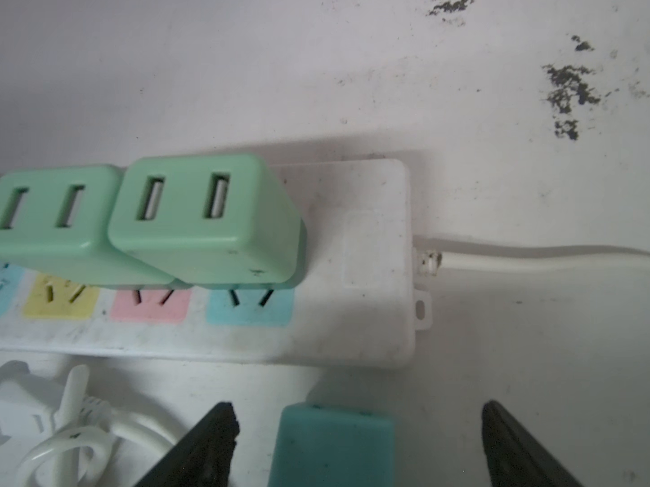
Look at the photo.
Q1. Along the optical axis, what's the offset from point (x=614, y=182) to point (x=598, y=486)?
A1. -31 mm

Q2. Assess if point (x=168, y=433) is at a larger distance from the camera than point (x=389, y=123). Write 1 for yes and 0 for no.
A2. 0

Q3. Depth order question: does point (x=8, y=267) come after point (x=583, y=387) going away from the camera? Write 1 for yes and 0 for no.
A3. 1

